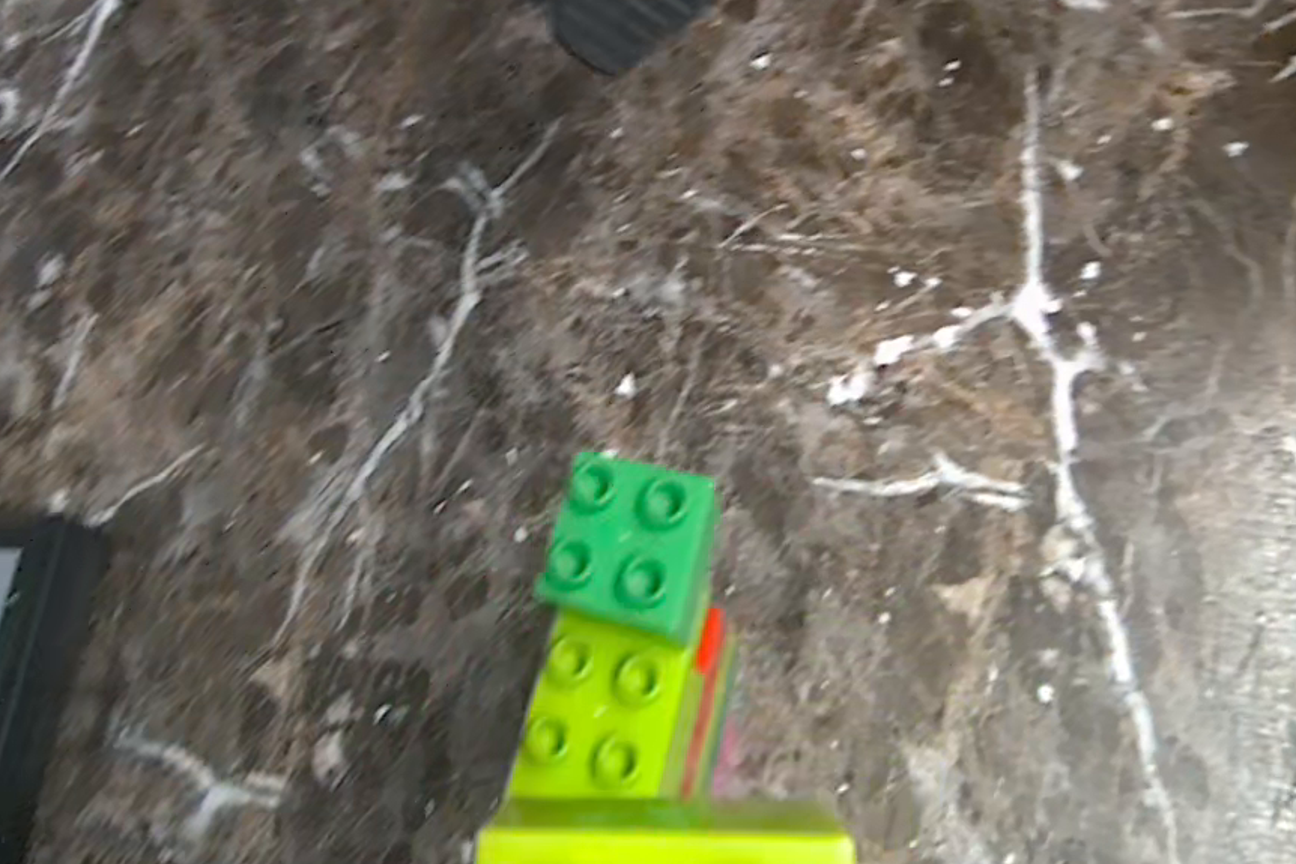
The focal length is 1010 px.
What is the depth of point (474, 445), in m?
0.389
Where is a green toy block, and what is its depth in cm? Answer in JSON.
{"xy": [630, 550], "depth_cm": 21.0}
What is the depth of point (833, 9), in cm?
43.9
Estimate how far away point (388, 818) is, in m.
0.341
